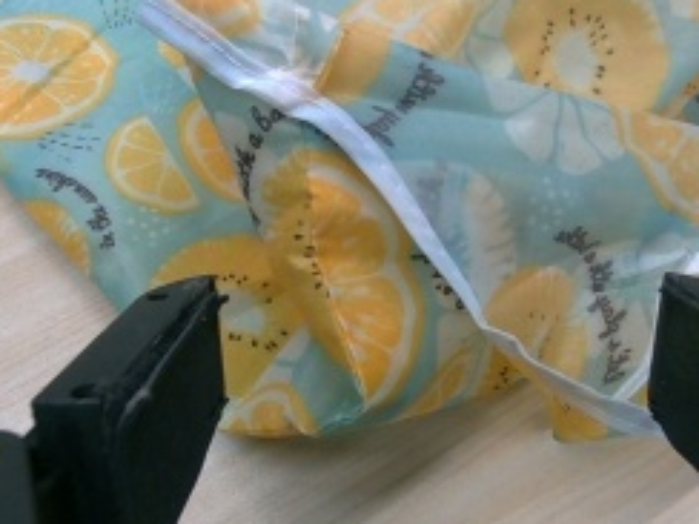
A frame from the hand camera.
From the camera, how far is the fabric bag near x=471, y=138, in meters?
Roughly 0.12 meters from the viewpoint.
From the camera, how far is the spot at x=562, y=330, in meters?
Roughly 0.15 meters from the viewpoint.
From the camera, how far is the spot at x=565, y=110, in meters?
Roughly 0.13 meters from the viewpoint.
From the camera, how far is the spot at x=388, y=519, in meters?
Roughly 0.15 meters from the viewpoint.
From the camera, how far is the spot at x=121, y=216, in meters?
Roughly 0.18 meters from the viewpoint.
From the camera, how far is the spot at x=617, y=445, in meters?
Roughly 0.16 meters from the viewpoint.
